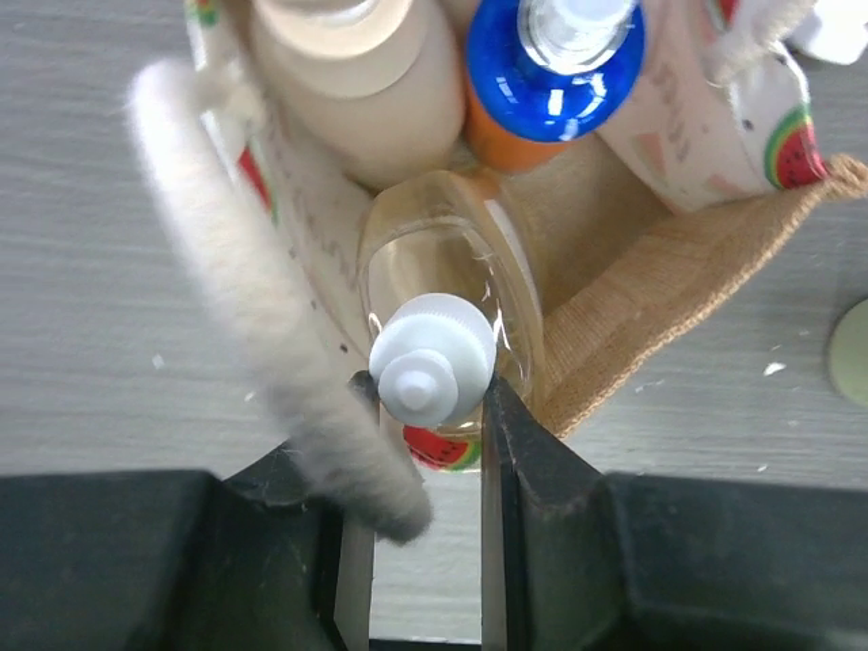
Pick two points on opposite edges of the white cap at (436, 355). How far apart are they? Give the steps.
Real size ≈ 3.4 cm
Edge pixels: (397, 418), (470, 304)
Size in the image = √((470 - 397)² + (418 - 304)²) = 135 px
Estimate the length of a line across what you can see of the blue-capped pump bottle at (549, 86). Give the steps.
Real size ≈ 5.2 cm
Edge pixels: (468, 86), (632, 86)
Size in the image = 632 - 468 = 164 px
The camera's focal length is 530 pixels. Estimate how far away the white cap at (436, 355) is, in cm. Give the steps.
Distance = focal length × real size / size in the image = 530 × 3.4 / 135 = 13.3 cm
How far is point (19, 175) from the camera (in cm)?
29.1
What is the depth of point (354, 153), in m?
0.193
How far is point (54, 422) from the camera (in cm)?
31.0
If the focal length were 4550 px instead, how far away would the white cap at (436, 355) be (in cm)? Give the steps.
Distance = focal length × real size / size in the image = 4550 × 3.4 / 135 = 114.6 cm
